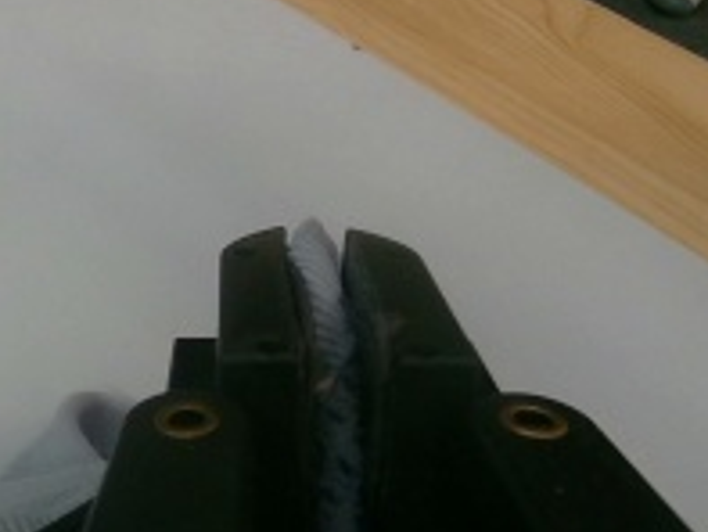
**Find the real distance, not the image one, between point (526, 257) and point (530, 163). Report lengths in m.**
0.034 m.

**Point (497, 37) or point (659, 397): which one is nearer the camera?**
Point (659, 397).

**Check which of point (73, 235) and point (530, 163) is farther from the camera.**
Point (530, 163).

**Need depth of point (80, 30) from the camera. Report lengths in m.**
0.251 m.

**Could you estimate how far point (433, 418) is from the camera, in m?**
0.081 m.

